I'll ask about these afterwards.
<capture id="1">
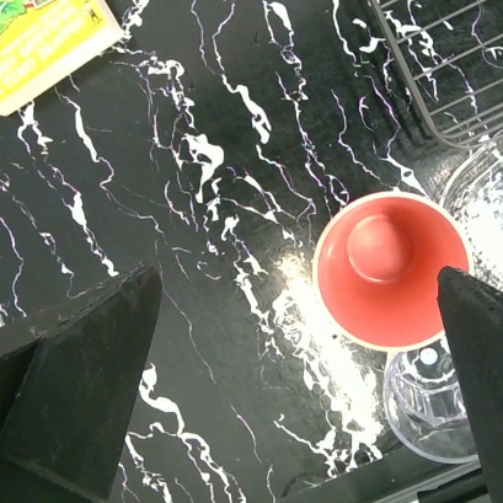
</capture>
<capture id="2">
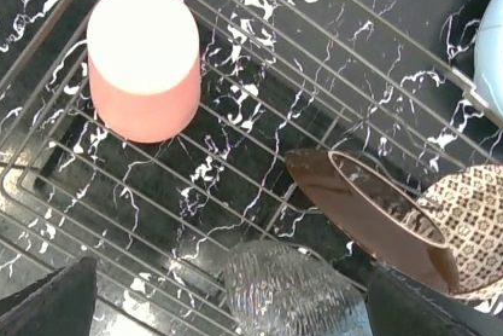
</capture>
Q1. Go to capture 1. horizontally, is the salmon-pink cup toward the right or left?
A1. Right.

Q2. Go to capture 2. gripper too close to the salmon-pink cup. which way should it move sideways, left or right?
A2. Right.

